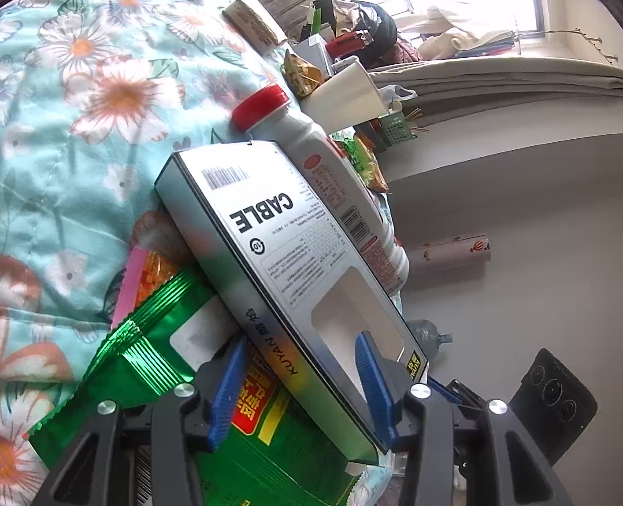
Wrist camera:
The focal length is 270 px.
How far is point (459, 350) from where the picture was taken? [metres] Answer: 1.472 metres
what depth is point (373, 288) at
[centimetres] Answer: 14.8 centimetres
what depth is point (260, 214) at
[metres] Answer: 0.112 metres
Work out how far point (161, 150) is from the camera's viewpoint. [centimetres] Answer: 11.3 centimetres
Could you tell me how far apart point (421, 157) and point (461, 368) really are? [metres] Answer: 1.288 metres
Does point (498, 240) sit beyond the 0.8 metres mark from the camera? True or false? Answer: true
